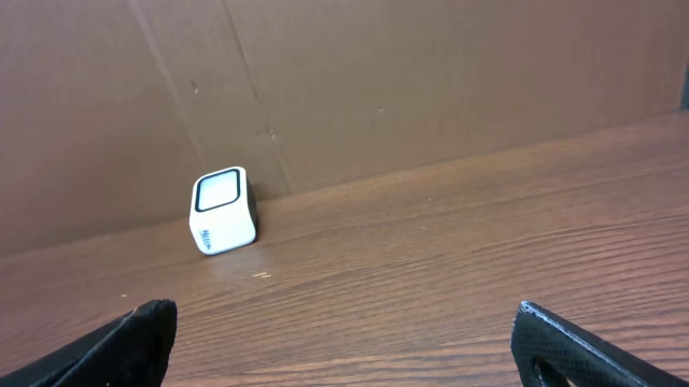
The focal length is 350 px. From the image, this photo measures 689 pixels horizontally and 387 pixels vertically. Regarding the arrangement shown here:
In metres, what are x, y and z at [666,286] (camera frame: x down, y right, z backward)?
(0.079, 0.271, -0.288)

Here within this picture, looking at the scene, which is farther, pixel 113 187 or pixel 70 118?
pixel 113 187

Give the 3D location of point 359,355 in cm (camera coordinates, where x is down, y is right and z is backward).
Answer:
(14.3, 1.5, -30.5)

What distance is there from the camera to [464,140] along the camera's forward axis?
605 mm

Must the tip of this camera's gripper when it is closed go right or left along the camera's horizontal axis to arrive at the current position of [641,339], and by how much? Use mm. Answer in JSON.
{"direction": "right", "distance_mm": 220}

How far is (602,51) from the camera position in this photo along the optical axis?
53.3 centimetres

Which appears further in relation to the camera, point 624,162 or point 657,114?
point 657,114

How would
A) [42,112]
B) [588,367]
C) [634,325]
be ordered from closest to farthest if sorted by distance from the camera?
[588,367] → [634,325] → [42,112]

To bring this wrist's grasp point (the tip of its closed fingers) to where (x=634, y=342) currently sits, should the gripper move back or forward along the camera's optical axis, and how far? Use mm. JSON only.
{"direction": "forward", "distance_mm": 159}

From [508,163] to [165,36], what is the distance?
0.59 meters

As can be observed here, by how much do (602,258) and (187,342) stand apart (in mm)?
430

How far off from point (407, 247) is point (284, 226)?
215 millimetres

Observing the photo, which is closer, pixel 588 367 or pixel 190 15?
pixel 588 367

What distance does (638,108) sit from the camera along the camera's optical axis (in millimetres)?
567

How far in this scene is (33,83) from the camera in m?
0.60

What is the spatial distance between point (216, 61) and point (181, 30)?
0.07 metres

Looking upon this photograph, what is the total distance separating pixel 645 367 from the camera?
0.06 meters

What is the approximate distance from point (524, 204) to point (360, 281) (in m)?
0.23

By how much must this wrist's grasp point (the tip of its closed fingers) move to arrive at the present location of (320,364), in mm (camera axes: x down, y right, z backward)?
(117, -18, -211)

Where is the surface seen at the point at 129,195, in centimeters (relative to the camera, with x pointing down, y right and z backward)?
(0.6, -41.9, -68.8)

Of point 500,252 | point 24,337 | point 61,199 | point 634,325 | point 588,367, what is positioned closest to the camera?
point 588,367

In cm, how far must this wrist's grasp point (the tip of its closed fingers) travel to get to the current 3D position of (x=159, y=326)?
4.7

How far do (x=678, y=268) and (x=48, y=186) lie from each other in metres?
0.96

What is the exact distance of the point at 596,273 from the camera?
31.7cm

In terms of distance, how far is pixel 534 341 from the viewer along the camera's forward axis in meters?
0.08

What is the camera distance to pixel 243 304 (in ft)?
1.34

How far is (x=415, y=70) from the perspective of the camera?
0.56m
